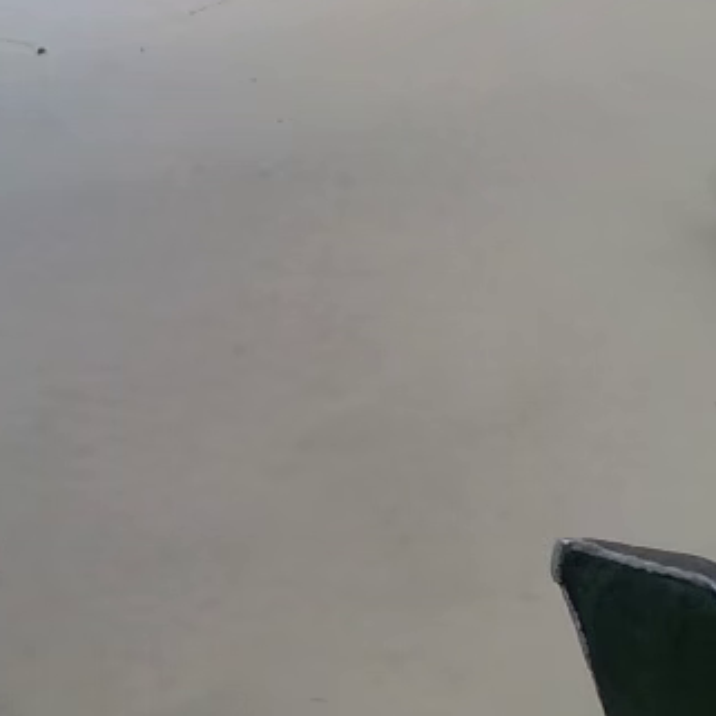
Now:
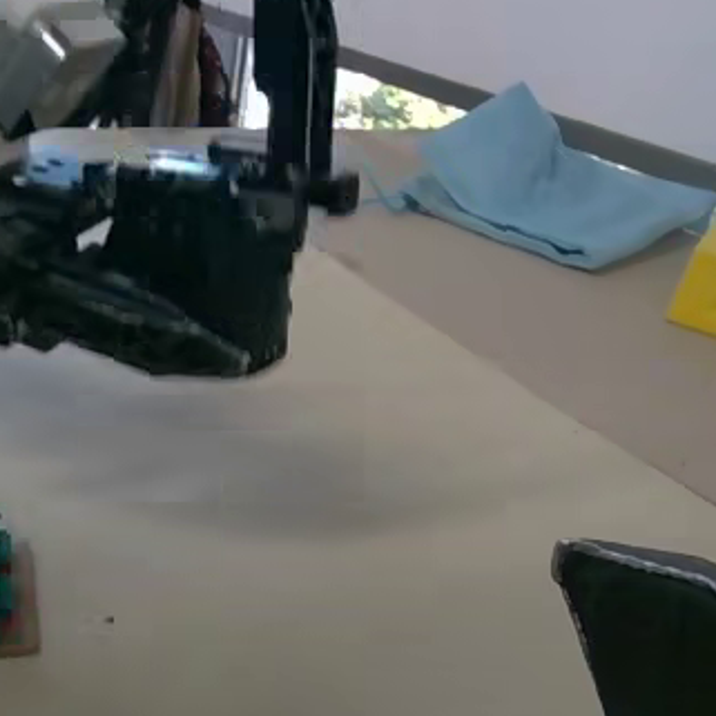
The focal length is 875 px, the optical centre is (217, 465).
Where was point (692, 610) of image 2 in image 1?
on the gripper
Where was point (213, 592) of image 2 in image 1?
[146, 15]
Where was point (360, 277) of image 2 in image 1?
out of view
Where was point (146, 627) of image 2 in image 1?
[77, 51]
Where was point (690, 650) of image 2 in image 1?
on the gripper
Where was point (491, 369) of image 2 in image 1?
out of view
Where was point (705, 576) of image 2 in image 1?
on the gripper
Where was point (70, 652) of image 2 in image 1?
out of view
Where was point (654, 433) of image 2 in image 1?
out of view
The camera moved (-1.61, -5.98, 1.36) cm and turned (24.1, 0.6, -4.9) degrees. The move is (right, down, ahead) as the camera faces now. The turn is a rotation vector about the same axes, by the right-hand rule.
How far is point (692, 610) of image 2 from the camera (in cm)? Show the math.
Same point in image 1: it moves with the camera, so can't triangulate
Depth by eye ≈ 7.9 cm
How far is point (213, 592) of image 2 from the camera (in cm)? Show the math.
Same point in image 1: (146, 15)
Lens distortion: small
Without the rotation = (146, 15) rotated by (-24.1, -0.6, 4.9) degrees = (165, 413)
Disparity in y = 413 - 592 = -179 px
Pixels from centre = 413 - 465 = -52 px
Depth = (focal length · move down - pixels from centre · move ahead) / disparity = (875 · (-5.98) - (-52) · 1.36) / (-179) = (-5232.5 - (-70.72)) / (-179) = -5161.78 / (-179) = 28.8 cm
